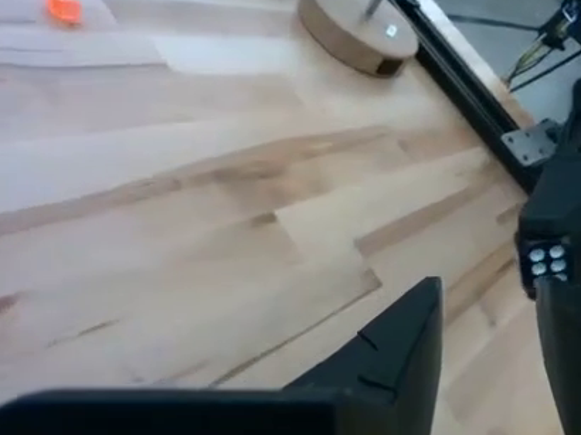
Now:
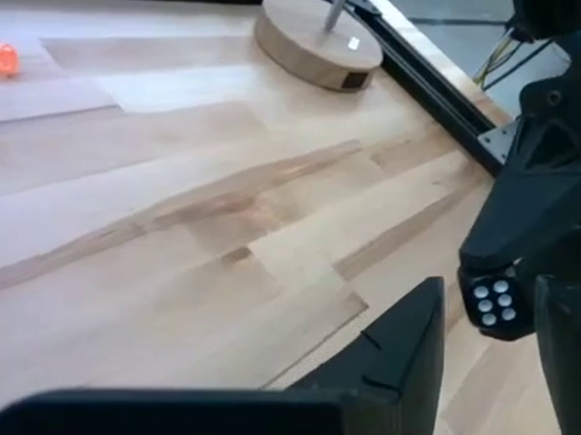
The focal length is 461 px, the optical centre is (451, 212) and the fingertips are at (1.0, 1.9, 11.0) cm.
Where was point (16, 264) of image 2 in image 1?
[64, 201]
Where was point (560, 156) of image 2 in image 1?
out of view
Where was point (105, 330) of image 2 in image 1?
[138, 274]
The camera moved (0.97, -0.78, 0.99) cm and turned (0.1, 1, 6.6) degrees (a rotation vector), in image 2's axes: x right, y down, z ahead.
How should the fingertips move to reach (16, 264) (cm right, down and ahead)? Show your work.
Match in image 1: (64, 201)
Lens distortion: small
Without the rotation = (64, 201) rotated by (-0.1, -1, -6.6) degrees = (51, 247)
Disparity in x = 51 - 16 = 35 px
Pixels from centre = 51 - 451 = -400 px
Depth = (focal length * move right - pixels from centre * move ahead) / disparity = (461 * 0.97 - (-400) * 0.99) / 35 = (447.17 - (-396)) / 35 = 843.17 / 35 = 24.1 cm
Right of the camera ≈ -23.1 cm
Down from the camera ≈ 2.8 cm
Offset = (right, down, depth) - fingertips = (-23.1, 2.8, 24.1) - (1.0, 1.9, 11.0) = (-24.1, 0.9, 13.1) cm
Is that point where the fingertips would close? no
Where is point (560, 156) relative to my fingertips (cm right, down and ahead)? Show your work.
Match in image 1: out of view, so can't triangulate
Estimated depth ≈ 14.1 cm
Right of the camera = (x - centre x) * depth / focal length = (560 - 451) * 14.1 / 461 = 3.3 cm
Down from the camera = (y - centre y) * depth / focal length = (156 - 212) * 14.1 / 461 = -1.7 cm
Offset = (right, down, depth) - fingertips = (3.3, -1.7, 14.1) - (1.0, 1.9, 11.0) = (2.3, -3.6, 3.1) cm
Is that point where the fingertips would close? no
